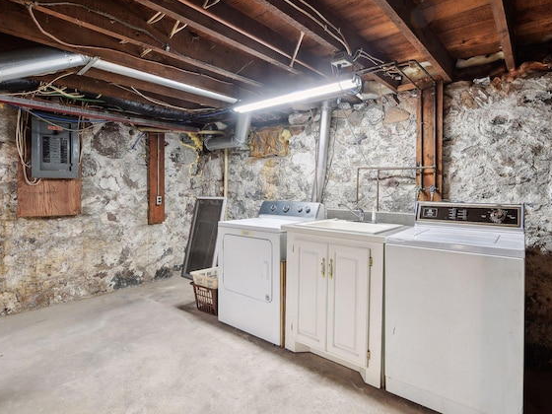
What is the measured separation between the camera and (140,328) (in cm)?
280

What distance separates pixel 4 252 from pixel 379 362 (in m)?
3.48

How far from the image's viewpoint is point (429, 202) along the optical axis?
2.35m

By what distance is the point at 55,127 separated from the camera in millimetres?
3240

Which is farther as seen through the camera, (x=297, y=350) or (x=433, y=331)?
(x=297, y=350)

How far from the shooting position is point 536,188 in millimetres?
2146

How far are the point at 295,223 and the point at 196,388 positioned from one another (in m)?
1.33

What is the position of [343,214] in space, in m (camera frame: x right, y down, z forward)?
(0.65, 0.07, 3.02)

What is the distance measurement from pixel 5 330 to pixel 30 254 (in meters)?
0.76

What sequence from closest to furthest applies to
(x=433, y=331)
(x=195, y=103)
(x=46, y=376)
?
(x=433, y=331) < (x=46, y=376) < (x=195, y=103)

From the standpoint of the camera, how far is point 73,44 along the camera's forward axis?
1.98 m

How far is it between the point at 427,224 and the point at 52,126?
358cm

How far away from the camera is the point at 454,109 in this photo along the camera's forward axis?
249 centimetres

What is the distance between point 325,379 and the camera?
6.75ft

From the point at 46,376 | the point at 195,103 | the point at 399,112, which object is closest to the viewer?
the point at 46,376

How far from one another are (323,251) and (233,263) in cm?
94

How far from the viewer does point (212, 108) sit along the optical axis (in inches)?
142

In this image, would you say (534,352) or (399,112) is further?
(399,112)

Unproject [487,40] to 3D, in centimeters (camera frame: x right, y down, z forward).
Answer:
(143, -113, 209)

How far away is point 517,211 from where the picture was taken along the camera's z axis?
2.02 meters

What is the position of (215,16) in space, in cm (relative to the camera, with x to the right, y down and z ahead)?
(-32, -101, 168)

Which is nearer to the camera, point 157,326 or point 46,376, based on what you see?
point 46,376

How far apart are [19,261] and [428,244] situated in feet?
12.1
